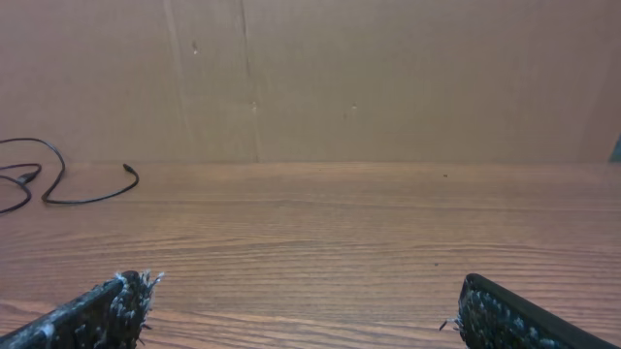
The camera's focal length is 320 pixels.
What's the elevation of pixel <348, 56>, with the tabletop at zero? 19.9 cm
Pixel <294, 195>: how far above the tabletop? 0.0 cm
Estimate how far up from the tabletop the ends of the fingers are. 18.6 cm
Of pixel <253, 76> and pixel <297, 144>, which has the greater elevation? pixel <253, 76>
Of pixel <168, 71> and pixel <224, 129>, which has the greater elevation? pixel <168, 71>
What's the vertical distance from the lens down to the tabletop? 25.8 cm
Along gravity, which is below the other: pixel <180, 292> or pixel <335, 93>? pixel <180, 292>
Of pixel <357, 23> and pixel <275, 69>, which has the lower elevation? pixel <275, 69>
